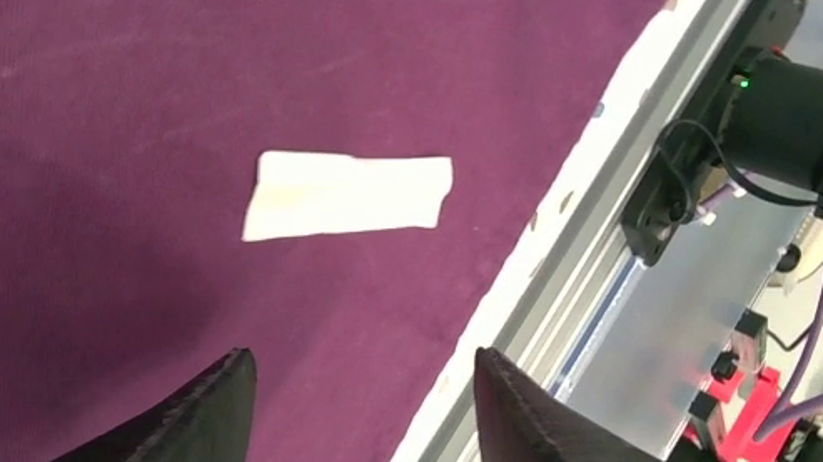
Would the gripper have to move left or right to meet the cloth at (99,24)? left
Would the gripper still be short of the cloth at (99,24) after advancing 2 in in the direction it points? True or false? false
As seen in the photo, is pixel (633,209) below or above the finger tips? above
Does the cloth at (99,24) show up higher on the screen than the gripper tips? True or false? true
